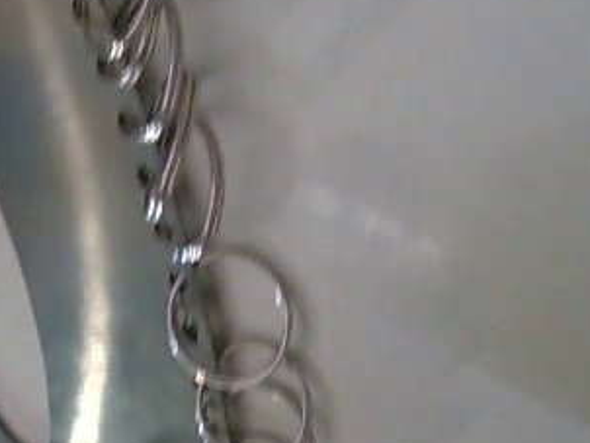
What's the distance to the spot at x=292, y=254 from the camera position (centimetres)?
About 12.5 centimetres.
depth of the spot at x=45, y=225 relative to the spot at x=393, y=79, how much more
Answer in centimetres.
About 4.9 centimetres.
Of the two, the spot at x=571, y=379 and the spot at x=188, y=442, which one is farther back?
The spot at x=188, y=442.
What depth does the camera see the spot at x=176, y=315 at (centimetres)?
About 14.2 centimetres.
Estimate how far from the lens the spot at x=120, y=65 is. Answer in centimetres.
About 13.2 centimetres.
